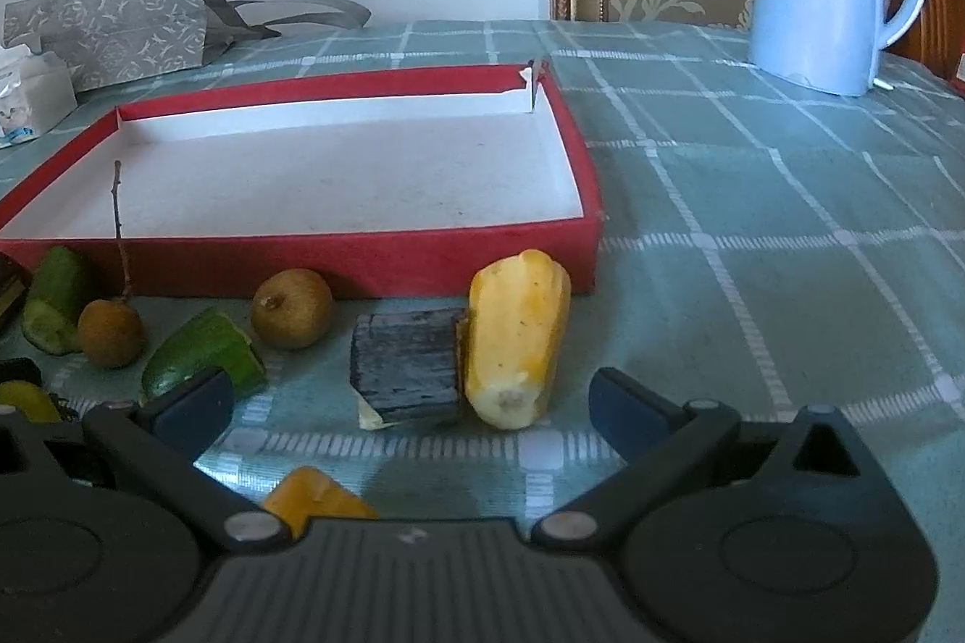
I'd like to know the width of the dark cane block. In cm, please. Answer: 3.0
